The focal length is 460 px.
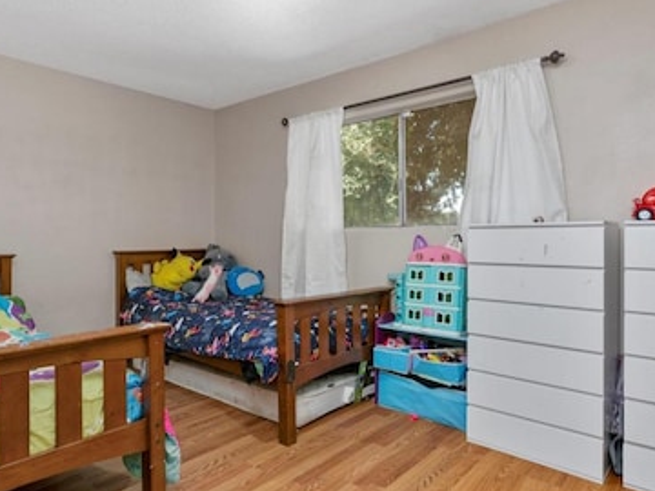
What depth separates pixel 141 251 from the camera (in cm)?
354

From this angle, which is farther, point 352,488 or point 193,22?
point 193,22

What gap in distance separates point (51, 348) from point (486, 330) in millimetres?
1953

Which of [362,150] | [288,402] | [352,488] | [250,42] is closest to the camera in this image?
[352,488]

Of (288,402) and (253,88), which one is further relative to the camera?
(253,88)

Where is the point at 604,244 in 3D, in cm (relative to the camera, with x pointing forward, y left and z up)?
(213, -115, 1)

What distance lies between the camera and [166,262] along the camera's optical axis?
359cm

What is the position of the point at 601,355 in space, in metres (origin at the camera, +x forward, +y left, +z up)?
(2.12, -1.12, -0.46)

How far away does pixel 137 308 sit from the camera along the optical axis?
3.25m

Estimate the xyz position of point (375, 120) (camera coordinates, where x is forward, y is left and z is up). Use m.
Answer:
(3.35, -0.32, 0.89)

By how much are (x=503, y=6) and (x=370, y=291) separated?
1720 mm

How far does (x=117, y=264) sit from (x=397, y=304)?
212 cm

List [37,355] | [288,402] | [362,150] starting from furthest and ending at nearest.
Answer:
[362,150]
[288,402]
[37,355]

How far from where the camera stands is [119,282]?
11.1ft

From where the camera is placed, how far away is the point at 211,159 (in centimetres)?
419

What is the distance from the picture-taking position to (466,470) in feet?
7.00

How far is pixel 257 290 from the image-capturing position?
367 centimetres

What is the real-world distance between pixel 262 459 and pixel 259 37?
2.32 m

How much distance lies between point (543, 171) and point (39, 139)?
314 centimetres

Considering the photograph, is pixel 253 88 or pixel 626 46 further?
pixel 253 88

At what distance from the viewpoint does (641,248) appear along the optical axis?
2067mm

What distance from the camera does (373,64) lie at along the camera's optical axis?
3228mm

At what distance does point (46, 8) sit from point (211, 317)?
6.41 ft
